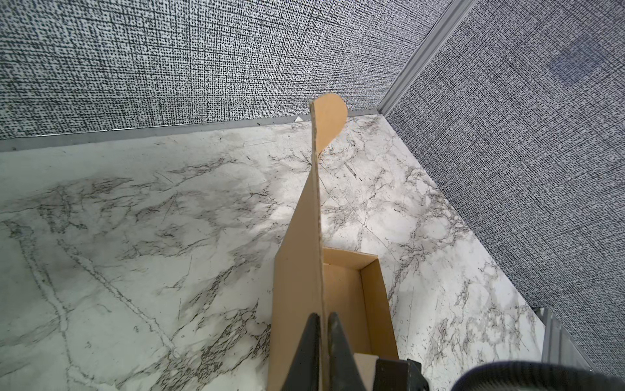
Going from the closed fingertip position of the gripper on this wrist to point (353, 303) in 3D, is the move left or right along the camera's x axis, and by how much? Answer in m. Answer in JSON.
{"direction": "right", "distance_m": 0.051}

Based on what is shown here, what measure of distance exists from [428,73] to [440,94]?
71 mm

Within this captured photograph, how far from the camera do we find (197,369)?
0.22m

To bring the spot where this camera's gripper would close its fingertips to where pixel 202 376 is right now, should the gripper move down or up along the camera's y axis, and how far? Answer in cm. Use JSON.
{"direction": "down", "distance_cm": 11.7}

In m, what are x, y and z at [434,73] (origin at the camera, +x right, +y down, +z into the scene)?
(0.331, -0.338, 0.629)

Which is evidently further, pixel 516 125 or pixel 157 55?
pixel 516 125

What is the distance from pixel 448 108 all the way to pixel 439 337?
55.5 centimetres

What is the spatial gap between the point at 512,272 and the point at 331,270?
611 mm

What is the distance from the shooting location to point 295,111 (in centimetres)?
51.5

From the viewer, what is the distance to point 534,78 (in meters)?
0.50

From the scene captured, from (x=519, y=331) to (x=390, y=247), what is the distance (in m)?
0.37

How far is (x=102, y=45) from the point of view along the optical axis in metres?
0.25

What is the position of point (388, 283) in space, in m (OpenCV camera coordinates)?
(0.121, 0.139, 0.386)

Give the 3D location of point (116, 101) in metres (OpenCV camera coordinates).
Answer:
(-0.274, -0.123, 0.293)

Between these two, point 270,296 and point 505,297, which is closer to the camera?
point 270,296

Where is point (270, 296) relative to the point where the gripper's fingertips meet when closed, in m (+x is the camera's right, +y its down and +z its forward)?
(-0.065, 0.069, 0.190)

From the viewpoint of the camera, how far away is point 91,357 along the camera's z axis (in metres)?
0.19

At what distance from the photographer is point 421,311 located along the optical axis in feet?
1.27

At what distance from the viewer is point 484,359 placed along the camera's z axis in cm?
40.3

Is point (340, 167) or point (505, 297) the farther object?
point (505, 297)

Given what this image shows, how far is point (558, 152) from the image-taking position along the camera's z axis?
0.50 metres

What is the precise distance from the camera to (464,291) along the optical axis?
46.8cm

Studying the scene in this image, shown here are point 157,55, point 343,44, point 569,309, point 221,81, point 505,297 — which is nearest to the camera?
point 157,55

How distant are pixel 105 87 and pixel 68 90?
33mm

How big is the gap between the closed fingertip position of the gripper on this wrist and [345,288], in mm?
257

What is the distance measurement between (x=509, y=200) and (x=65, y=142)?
884 mm

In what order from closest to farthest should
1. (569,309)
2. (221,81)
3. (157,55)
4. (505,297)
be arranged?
(157,55) → (221,81) → (505,297) → (569,309)
